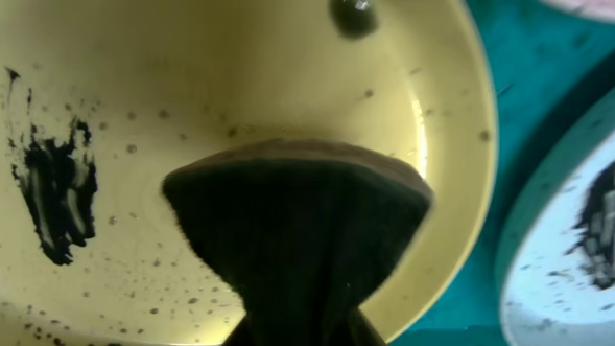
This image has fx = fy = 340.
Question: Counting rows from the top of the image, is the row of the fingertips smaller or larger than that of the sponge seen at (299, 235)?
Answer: larger

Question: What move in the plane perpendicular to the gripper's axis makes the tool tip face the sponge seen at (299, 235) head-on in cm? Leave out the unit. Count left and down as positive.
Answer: [+0.0, -3.1]

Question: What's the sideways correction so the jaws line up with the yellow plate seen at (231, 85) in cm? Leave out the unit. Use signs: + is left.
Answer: +1.9

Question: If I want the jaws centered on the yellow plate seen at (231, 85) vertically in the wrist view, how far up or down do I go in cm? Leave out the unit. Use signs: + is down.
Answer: -5.7

